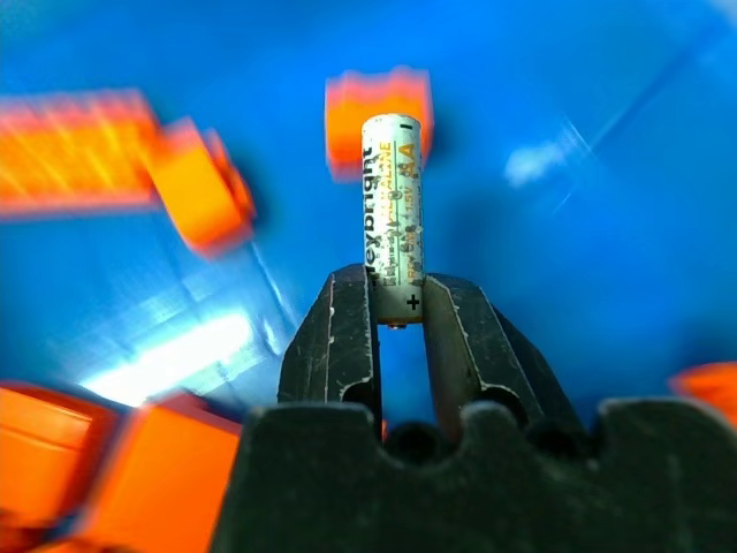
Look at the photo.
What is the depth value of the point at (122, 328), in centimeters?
15.1 cm
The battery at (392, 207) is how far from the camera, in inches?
4.3 in
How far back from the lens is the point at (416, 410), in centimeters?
12.9 cm
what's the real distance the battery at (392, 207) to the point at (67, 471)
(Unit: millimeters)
111 mm
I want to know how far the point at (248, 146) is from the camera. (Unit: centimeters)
16.7 cm
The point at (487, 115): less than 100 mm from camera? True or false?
False
